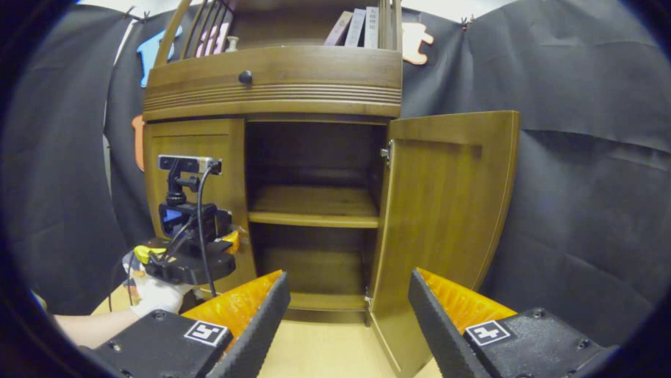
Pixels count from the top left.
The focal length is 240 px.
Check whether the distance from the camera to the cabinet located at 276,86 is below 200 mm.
No
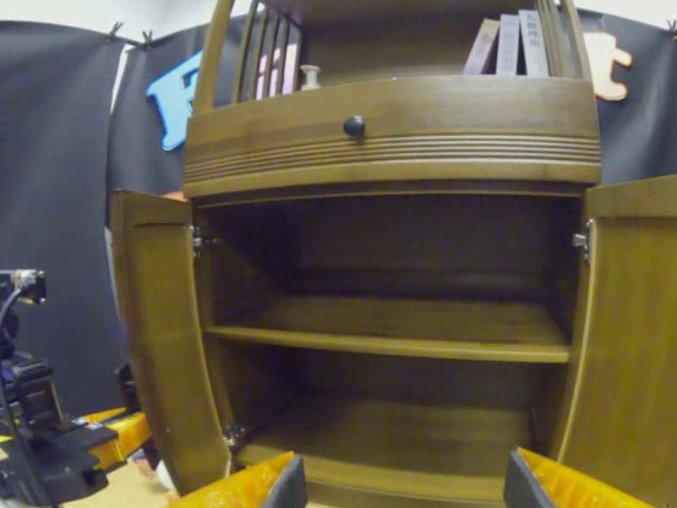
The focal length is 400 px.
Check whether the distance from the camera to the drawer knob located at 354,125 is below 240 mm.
No
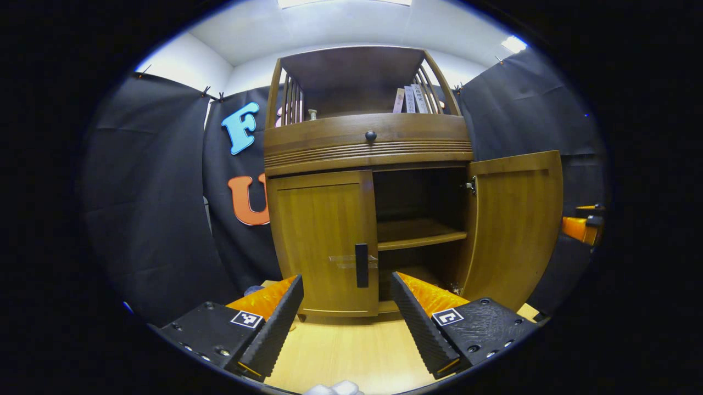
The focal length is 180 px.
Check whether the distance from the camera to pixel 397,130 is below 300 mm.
No
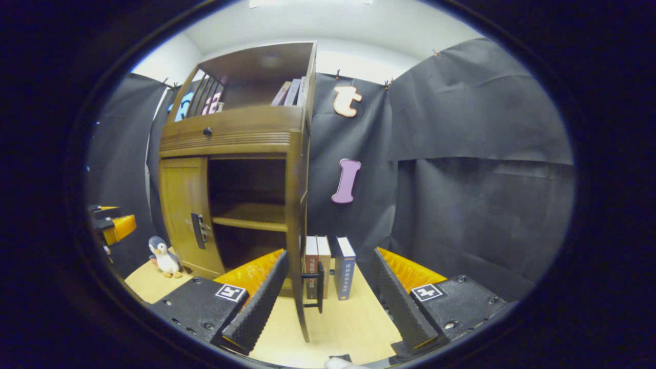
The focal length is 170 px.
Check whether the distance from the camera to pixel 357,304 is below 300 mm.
No
